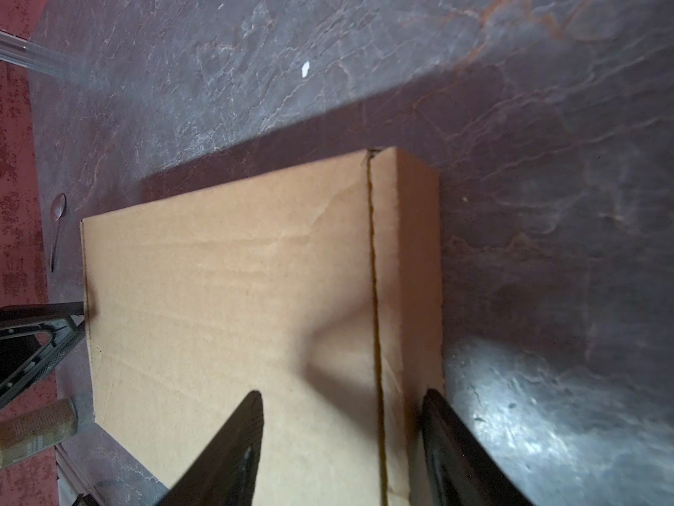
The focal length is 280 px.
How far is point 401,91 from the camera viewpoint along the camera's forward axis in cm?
12.9

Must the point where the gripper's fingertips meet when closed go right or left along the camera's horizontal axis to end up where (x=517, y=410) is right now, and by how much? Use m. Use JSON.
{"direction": "right", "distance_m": 0.072}

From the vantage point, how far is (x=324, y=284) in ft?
0.31

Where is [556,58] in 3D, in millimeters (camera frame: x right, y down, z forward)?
(76, -63, 97)

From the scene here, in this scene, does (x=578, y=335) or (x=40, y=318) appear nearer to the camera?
(x=578, y=335)

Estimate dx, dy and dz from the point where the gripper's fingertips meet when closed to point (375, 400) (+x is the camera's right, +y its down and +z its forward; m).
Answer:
(0.012, -0.007, -0.009)

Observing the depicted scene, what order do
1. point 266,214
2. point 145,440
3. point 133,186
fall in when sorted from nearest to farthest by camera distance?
point 266,214
point 145,440
point 133,186

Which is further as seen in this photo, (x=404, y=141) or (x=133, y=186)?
(x=133, y=186)

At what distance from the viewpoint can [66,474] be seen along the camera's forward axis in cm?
54.7

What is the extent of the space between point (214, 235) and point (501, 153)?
0.408ft

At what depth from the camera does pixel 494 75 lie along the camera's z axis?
108 mm

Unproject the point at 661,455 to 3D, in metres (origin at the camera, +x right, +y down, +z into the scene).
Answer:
(0.103, 0.060, 0.091)

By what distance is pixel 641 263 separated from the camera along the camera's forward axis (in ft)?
0.29

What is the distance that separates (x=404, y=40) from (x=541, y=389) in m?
0.15

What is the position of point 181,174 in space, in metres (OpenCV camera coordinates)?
(-0.132, -0.062, 0.241)

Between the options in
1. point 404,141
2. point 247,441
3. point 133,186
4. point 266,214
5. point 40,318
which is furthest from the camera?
point 133,186

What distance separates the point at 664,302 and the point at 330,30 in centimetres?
17.3

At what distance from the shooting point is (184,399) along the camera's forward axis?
0.16m

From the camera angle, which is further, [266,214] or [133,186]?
[133,186]

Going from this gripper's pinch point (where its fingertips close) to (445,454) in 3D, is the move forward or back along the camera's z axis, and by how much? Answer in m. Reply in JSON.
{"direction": "back", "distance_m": 0.020}

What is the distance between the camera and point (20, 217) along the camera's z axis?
0.56 metres

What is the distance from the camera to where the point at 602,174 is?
0.305 feet

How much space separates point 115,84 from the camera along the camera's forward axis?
0.31 metres

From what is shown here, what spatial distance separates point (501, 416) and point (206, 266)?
0.464ft

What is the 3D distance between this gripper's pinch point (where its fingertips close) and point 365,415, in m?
0.01

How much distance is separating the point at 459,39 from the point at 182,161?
221mm

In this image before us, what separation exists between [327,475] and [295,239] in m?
0.08
